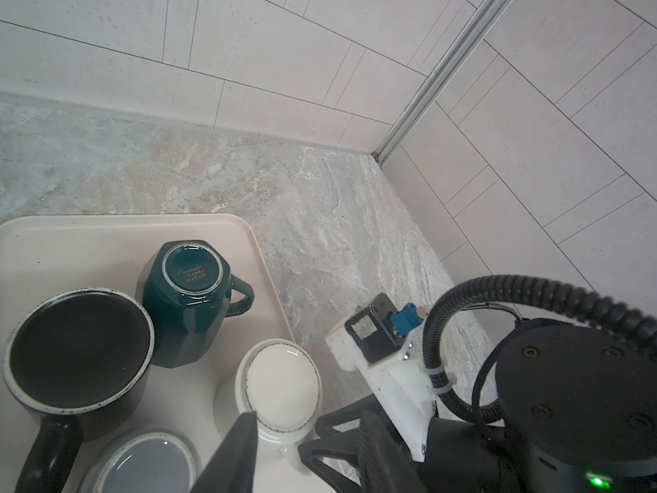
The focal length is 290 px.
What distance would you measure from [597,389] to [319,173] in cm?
53.0

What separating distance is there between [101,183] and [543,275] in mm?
739

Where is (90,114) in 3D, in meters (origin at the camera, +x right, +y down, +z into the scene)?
(-0.334, -0.172, 0.394)

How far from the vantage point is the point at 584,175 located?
0.536 meters

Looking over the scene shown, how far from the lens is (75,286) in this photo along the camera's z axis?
0.893 ft

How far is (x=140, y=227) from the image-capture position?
0.339 metres

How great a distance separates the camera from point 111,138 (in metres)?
0.391

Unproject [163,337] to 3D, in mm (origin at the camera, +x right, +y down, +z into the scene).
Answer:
(-135, 69, 229)

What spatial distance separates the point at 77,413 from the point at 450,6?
0.758m

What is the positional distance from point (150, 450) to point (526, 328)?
0.697ft

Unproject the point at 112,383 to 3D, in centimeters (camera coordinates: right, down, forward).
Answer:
(-13.6, 8.0, 17.4)

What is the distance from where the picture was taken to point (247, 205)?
0.450 meters

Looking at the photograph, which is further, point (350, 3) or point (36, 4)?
point (350, 3)

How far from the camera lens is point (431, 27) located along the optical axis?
59.5 cm

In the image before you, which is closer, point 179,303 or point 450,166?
point 179,303

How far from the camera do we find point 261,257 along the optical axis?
406 mm

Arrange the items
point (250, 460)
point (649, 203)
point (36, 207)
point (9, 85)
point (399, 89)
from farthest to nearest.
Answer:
point (399, 89) → point (649, 203) → point (9, 85) → point (36, 207) → point (250, 460)

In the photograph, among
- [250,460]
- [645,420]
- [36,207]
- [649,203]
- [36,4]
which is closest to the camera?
[250,460]

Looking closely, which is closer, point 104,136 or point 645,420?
point 645,420

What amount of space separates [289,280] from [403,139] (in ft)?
1.783

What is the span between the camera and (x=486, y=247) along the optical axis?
0.657 meters

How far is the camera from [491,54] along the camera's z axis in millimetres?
626

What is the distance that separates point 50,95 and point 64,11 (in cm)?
10.8
